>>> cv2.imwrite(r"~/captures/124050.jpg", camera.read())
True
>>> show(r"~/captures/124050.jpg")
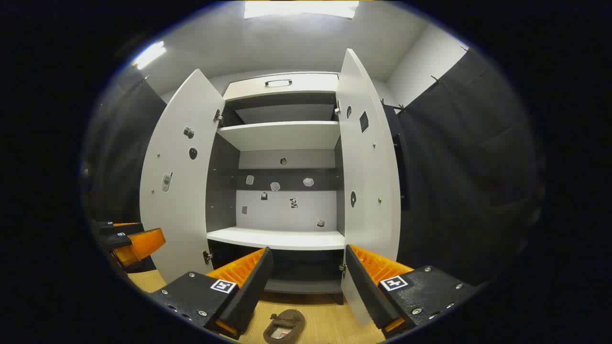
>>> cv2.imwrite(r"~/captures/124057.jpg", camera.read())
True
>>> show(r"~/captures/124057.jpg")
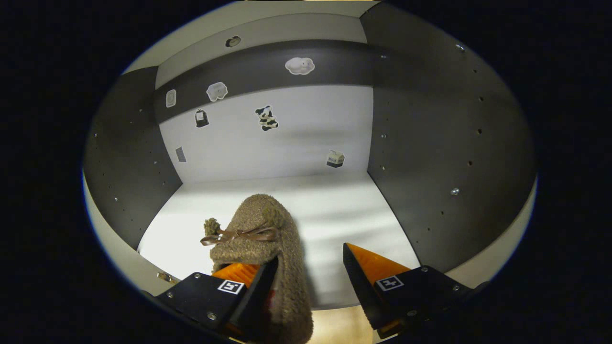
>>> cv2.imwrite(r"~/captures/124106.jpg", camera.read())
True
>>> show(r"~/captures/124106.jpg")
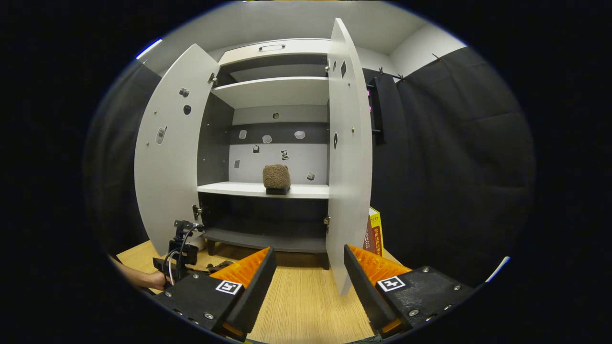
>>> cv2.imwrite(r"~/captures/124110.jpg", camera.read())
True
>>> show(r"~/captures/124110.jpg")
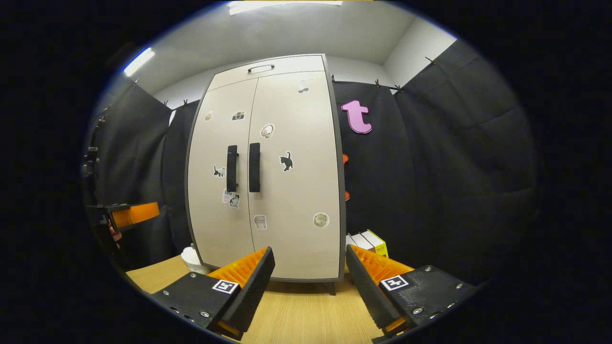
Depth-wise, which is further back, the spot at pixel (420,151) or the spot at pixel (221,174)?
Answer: the spot at pixel (420,151)
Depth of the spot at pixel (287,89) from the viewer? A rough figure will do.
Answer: approximately 44cm
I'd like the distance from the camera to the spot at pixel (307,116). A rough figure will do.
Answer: approximately 43cm
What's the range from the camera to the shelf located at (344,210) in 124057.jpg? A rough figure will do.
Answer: approximately 25cm
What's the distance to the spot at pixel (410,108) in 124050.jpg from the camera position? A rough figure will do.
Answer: approximately 98cm
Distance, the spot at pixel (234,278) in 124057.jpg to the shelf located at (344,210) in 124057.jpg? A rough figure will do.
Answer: approximately 21cm
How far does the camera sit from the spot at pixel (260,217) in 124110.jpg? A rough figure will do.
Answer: approximately 42cm
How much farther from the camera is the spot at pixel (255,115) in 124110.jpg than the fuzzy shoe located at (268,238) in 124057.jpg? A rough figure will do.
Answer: 33cm
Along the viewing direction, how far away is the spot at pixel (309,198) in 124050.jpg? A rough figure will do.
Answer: approximately 73cm
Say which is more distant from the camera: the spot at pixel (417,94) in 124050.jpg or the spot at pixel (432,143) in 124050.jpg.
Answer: the spot at pixel (417,94) in 124050.jpg
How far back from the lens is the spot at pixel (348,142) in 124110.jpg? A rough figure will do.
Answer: approximately 96cm
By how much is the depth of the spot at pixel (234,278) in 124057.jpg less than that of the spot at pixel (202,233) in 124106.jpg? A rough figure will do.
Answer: 36cm
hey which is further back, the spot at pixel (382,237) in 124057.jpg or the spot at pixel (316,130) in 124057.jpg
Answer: the spot at pixel (316,130) in 124057.jpg
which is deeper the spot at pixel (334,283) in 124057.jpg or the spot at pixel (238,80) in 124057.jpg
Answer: the spot at pixel (238,80) in 124057.jpg
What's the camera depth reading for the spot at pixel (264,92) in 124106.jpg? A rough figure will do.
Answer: approximately 56cm
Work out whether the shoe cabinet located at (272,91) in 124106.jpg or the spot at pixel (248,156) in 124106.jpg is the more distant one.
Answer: the spot at pixel (248,156) in 124106.jpg
